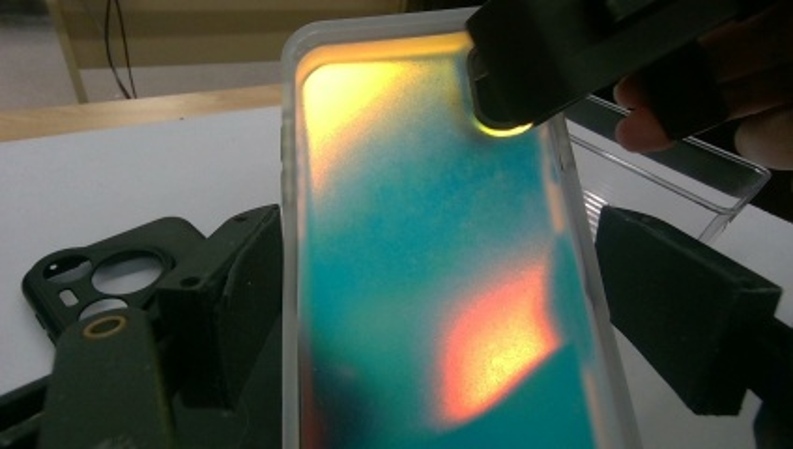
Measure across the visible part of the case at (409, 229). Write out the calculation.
Actual span ≈ 6.4 cm
Edges: (285, 230), (586, 228)
Span in pixels = sqrt((586 - 285)^2 + (230 - 228)^2) = 301 px
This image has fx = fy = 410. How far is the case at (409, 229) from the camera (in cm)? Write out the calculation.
Distance = focal length * actual span / span in pixels = 410 * 6.4 / 301 = 8.7 cm
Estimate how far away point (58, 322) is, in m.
0.166
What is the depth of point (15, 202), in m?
0.232
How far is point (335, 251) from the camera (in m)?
0.087
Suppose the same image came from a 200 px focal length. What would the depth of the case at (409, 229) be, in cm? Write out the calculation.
Distance = focal length * actual span / span in pixels = 200 * 6.4 / 301 = 4.3 cm
